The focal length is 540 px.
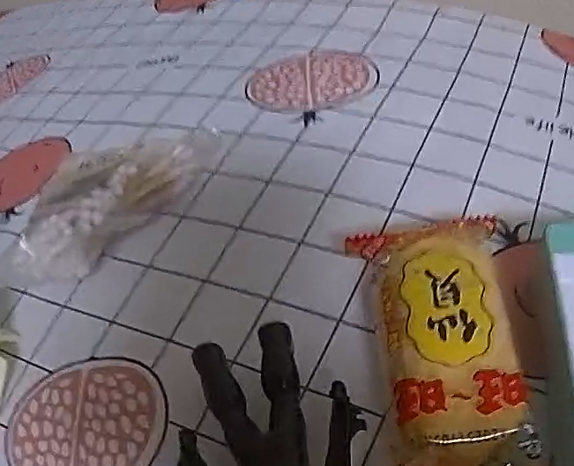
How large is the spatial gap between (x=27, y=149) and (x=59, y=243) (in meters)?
0.14

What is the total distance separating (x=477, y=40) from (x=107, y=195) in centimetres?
23.5

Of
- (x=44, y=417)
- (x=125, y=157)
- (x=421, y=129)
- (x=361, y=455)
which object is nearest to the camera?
(x=361, y=455)

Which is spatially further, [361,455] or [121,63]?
[121,63]

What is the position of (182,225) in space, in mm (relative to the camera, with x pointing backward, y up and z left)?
(-242, 5, 46)

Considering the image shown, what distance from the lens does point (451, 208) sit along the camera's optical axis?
0.22m

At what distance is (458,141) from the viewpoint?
251mm

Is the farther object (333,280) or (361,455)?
(333,280)

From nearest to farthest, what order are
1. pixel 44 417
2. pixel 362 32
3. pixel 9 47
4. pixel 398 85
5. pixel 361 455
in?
pixel 361 455 < pixel 44 417 < pixel 398 85 < pixel 362 32 < pixel 9 47

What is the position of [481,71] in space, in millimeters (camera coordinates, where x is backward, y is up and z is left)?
(-288, 98, -106)

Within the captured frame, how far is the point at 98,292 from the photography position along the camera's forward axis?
0.23 meters

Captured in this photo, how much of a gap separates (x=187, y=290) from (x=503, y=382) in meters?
0.13

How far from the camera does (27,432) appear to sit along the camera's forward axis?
0.19 m

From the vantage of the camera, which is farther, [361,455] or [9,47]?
[9,47]

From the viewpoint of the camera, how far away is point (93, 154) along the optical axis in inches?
10.08

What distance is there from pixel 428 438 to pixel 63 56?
394 millimetres

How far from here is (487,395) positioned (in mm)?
144

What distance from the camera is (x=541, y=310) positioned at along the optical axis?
0.17m

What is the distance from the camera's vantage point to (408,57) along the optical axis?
0.997ft

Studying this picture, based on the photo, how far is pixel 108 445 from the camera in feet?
0.59

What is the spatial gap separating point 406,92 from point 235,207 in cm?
11.4

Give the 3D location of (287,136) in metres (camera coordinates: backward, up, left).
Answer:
(-0.270, 0.049, 0.000)

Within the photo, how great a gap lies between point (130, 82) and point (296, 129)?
0.13 meters
